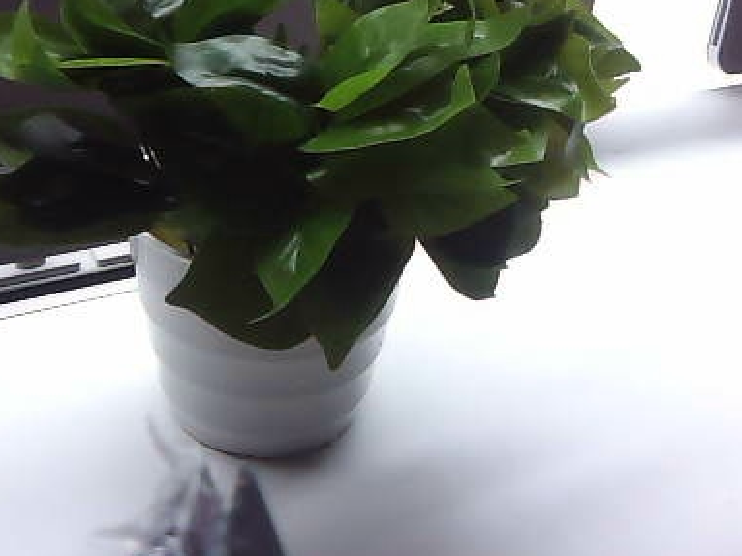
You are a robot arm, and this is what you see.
[request] How far ahead of the fingertips, in the direction they point, is the leafy potted plant?
[reply] 21.4 cm.
[request] Measure how far the white pot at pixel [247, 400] is from the gripper's fingertips.
[reply] 36.5 cm.
